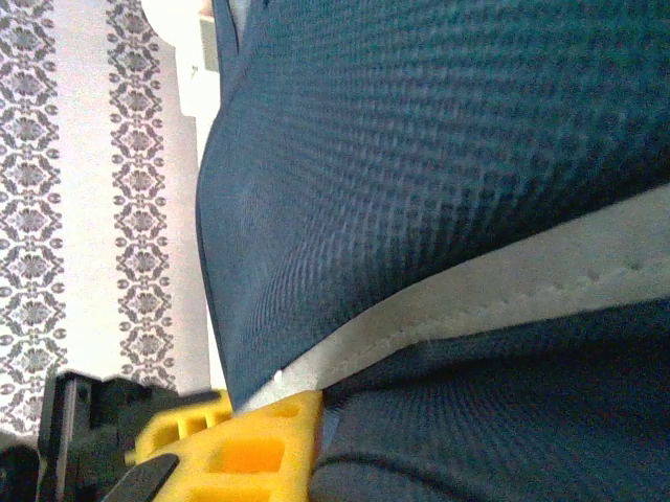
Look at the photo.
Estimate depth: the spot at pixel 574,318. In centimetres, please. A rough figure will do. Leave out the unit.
6
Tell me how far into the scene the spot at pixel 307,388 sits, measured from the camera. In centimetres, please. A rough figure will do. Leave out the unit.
10
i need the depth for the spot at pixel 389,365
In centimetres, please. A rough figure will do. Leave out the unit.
8
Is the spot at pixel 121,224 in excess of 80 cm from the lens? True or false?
False
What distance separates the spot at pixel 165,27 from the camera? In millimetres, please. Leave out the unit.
456
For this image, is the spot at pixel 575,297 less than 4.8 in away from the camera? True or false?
True
